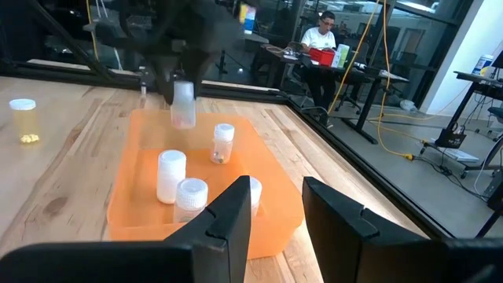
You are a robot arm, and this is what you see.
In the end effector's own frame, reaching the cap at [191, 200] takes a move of 74 mm left, 85 mm down and 118 mm forward.
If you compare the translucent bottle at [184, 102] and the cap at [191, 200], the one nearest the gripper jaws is the cap.
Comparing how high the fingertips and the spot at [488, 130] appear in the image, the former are lower.
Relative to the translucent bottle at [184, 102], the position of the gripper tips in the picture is lower.
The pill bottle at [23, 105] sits 412 mm from the gripper's fingertips.
